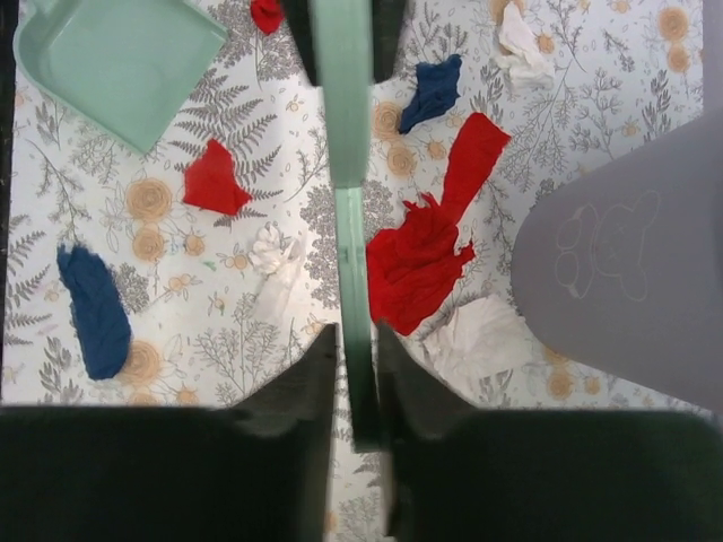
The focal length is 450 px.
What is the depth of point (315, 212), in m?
0.424
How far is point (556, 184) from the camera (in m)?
0.467
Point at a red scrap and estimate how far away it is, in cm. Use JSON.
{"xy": [211, 189], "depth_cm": 40.2}
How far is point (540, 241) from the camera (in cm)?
40.0
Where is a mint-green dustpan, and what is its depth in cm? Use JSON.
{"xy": [124, 61], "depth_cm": 39.9}
